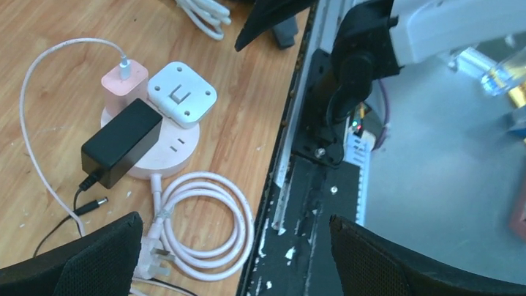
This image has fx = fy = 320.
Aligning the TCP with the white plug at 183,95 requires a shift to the left.
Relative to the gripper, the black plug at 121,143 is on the left.
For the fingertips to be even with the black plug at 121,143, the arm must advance 10.7 centimeters.
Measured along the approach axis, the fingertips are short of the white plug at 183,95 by 19.8 centimeters.
